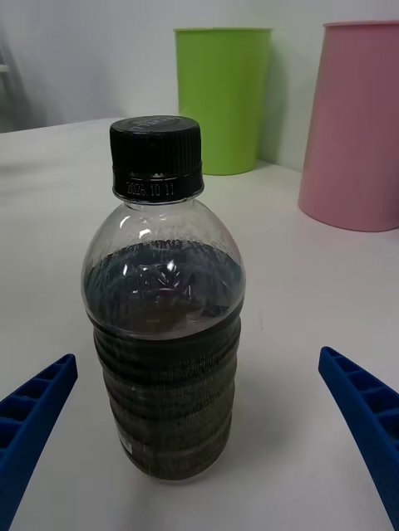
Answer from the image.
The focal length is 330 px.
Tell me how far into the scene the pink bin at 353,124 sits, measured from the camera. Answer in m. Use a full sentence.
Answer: In this image, the depth of the pink bin at 353,124 is roughly 0.365 m.
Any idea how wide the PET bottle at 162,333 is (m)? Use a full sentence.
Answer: Measured across, the PET bottle at 162,333 comes to 0.063 m.
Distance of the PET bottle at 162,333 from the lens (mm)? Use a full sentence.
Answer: The estimated depth of the PET bottle at 162,333 from the camera is 114 mm.
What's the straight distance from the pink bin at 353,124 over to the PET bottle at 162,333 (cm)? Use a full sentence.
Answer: A straight line from the pink bin at 353,124 to the PET bottle at 162,333 would be 36.4 cm long.
